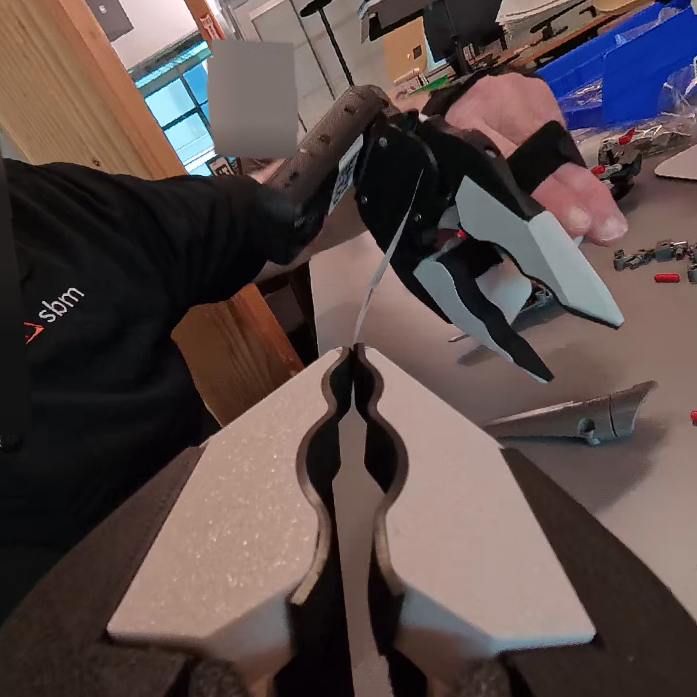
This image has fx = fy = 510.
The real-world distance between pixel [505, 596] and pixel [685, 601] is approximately 0.159 meters.
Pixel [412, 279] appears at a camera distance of 0.323 meters.
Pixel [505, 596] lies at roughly 0.065 meters from the camera.
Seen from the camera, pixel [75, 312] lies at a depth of 0.365 meters.
